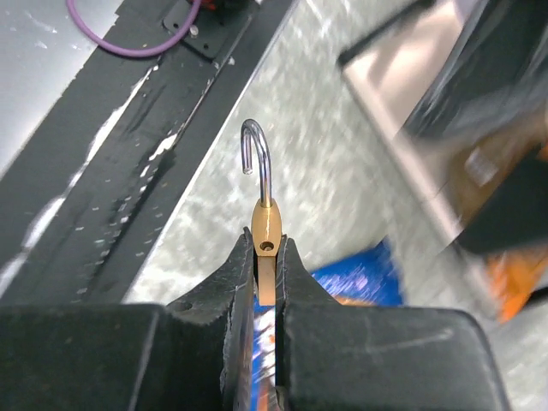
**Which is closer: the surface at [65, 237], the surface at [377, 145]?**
the surface at [65, 237]

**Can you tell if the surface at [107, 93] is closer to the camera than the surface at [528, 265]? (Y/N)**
Y

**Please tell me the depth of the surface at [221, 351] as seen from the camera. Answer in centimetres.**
4.9 centimetres

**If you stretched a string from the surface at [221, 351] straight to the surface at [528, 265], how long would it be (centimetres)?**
61.8 centimetres

